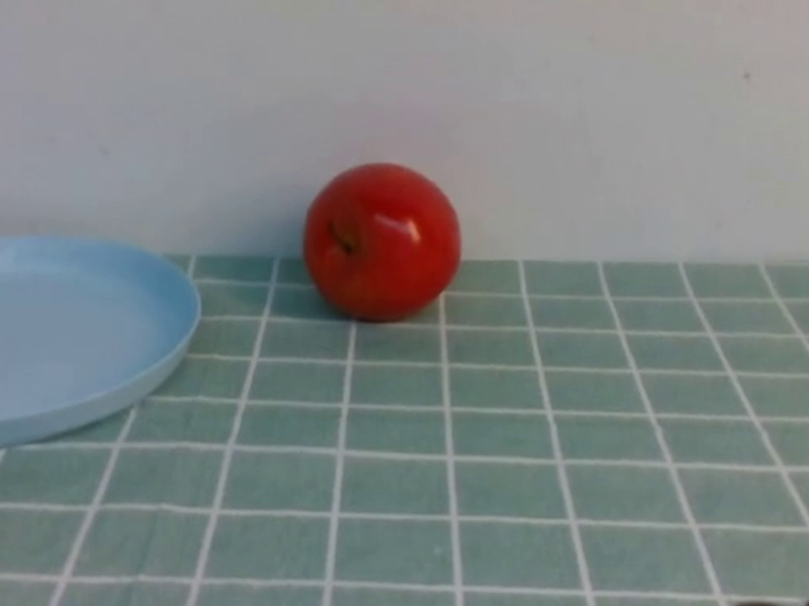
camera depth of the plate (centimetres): 46.1
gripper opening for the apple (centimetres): 7.6
